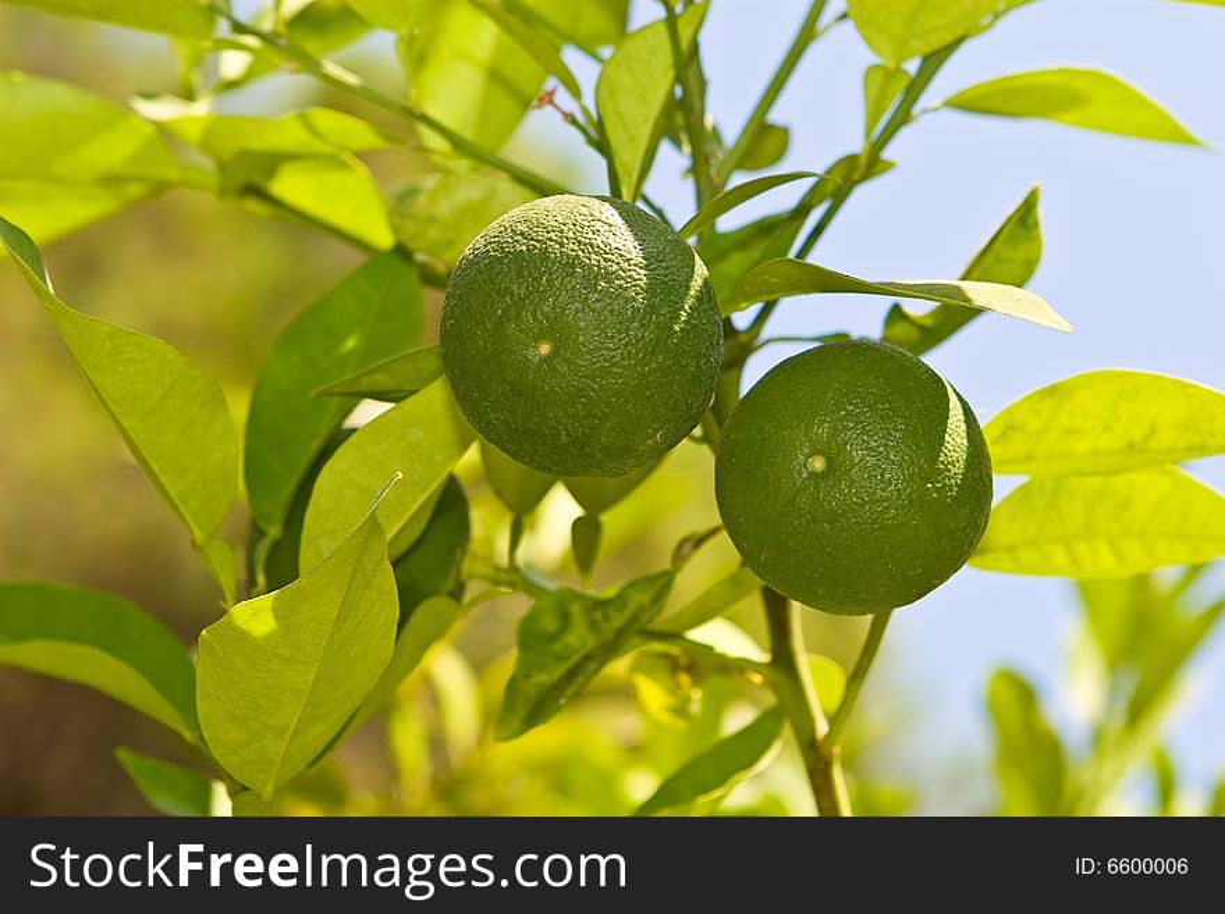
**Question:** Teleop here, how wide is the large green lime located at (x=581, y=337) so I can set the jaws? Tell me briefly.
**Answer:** The large green lime located at (x=581, y=337): about 5.8 cm.

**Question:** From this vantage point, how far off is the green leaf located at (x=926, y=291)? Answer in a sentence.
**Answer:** I'd say 33.7 cm.

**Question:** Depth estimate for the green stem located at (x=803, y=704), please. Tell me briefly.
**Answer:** 43.4 cm, roughly.

